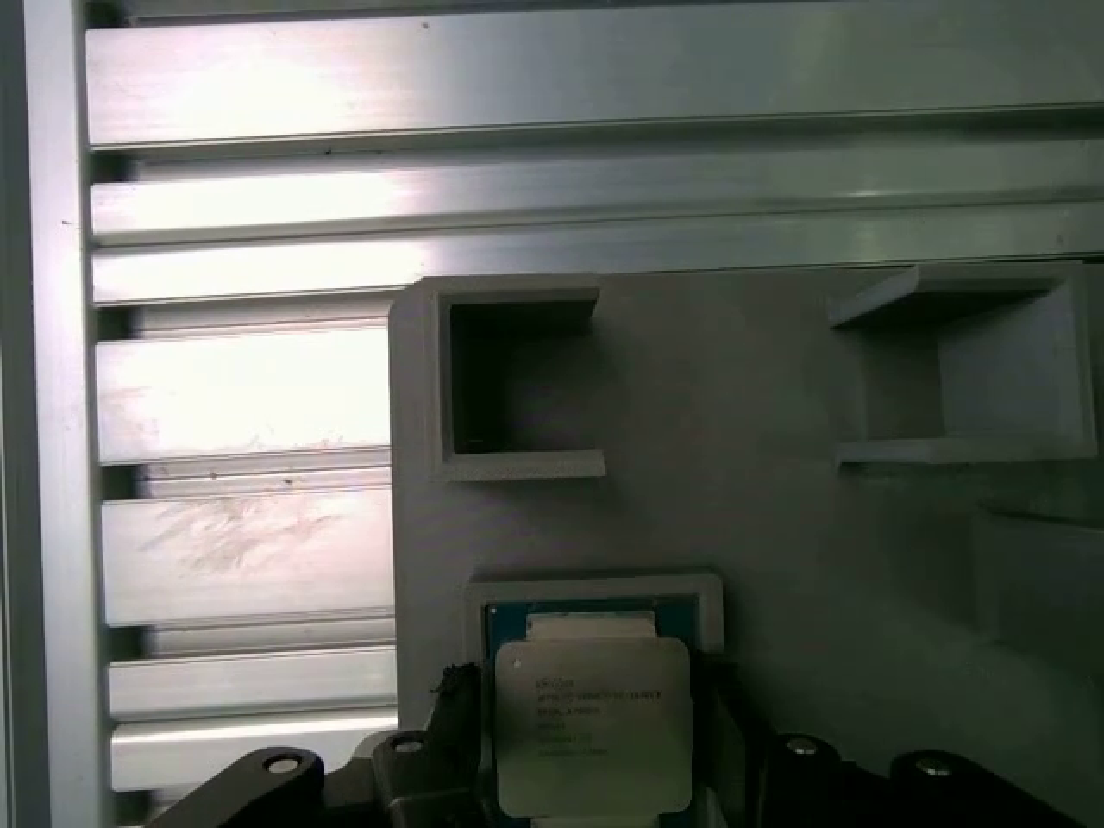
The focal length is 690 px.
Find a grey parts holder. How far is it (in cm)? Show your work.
Location: (972, 349)
Edges: (861, 369), (1088, 357)
Span in pixels = sqrt((1088 - 861)^2 + (369 - 357)^2) = 227 px
Real span ≈ 4.7 cm
Depth = focal length * real span / span in pixels = 690 * 4.7 / 227 = 14.3 cm
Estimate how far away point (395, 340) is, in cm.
16.7
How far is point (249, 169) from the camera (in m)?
0.174
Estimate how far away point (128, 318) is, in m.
0.172
